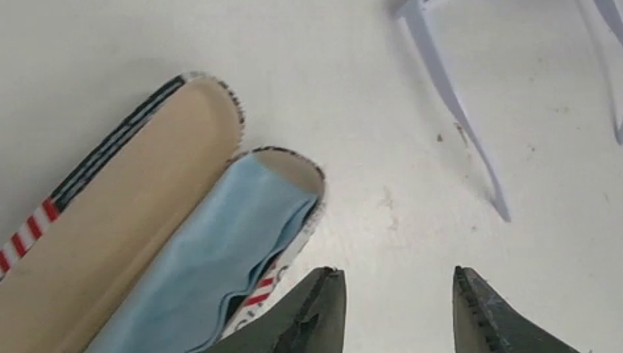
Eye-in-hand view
Prompt: Depth of the spot at x=611, y=252 from the viewer in inches?
Response: 15.0 inches.

Prompt: Nearer to camera: the spot at x=353, y=170, or the spot at x=146, y=160?
Response: The spot at x=146, y=160.

Prompt: what depth is the spot at x=215, y=348 at
(in inches)
Response: 3.6 inches.

Prompt: How far is the spot at x=423, y=11 from where the picture was taken in inches?
Response: 13.7 inches.

Prompt: From the viewpoint of this shot, is the spot at x=592, y=245 under 10 inches away? (yes/no)
Response: No.

Prompt: how far away is the spot at x=117, y=315 from the camera in this shot
(in inches)
Response: 10.6 inches.

